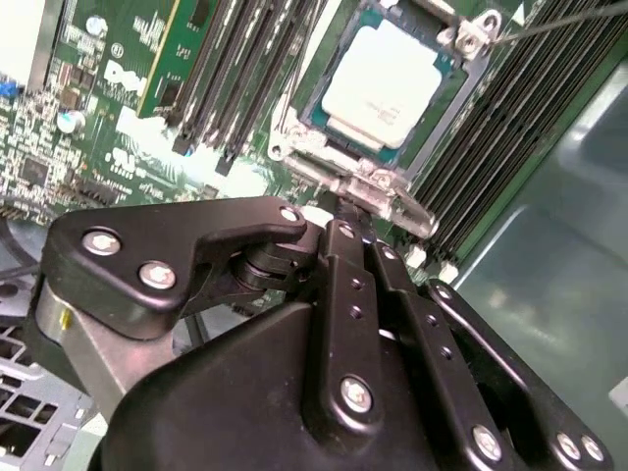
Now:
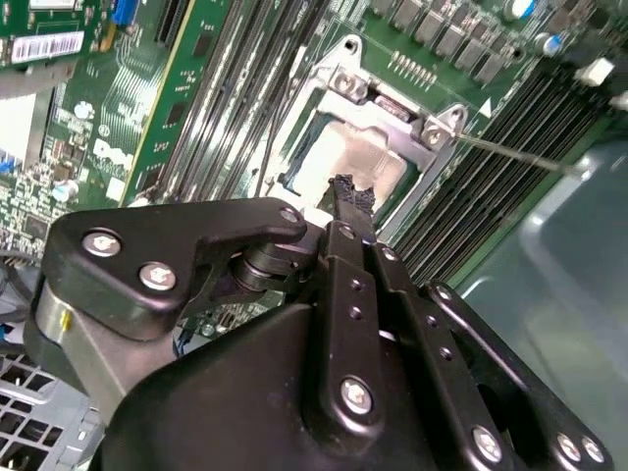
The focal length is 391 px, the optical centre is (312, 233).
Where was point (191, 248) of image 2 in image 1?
on the gripper
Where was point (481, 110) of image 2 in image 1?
[514, 17]
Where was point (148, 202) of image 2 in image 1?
[163, 127]
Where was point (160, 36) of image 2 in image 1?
out of view
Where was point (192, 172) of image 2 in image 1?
[212, 95]
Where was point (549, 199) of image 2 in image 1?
[585, 117]
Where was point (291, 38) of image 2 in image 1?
out of view
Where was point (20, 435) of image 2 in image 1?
[7, 410]
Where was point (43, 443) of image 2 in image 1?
[35, 419]
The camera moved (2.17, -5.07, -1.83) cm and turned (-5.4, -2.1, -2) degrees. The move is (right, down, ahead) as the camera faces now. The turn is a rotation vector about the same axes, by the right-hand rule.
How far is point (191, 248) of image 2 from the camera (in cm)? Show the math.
Same point in image 1: it moves with the camera, so can't triangulate
Estimated depth ≈ 8.2 cm
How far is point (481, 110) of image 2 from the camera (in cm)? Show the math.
Same point in image 1: (514, 17)
Lens distortion: small
Corrected for the turn = (514, 17) rotated by (5.4, 2.1, 2) degrees = (554, -31)
Parallax in y = -31 - 110 = -141 px
Pixels from centre = -31 - 233 = -264 px
Depth = (focal length × move down - pixels from centre × move ahead) / parallax = (391 × (-5.07) - (-264) × (-1.83)) / (-141) = (-1982.37 - 483.12) / (-141) = -2465.49 / (-141) = 17.5 cm
